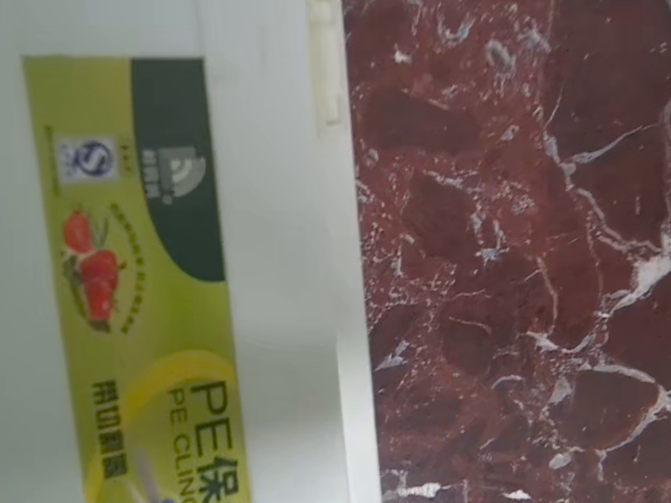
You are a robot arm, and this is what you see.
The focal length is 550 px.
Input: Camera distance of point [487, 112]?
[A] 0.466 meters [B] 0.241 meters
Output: B
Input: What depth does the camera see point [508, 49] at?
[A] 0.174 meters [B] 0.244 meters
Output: B
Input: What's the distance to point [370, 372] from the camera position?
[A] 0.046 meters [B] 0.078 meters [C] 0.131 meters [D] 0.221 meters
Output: D
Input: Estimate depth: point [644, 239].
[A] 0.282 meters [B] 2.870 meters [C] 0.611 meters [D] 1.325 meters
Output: A
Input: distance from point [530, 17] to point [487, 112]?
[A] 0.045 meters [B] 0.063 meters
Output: A
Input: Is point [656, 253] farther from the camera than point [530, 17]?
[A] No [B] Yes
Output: B
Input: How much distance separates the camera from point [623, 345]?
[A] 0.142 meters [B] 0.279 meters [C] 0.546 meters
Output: B
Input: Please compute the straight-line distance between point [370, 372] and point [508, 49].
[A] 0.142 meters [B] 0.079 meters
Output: A
